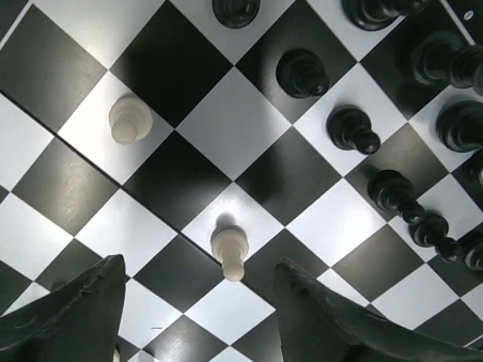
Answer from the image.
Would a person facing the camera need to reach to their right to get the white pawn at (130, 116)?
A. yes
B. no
A.
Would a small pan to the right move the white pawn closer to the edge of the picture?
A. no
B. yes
B.
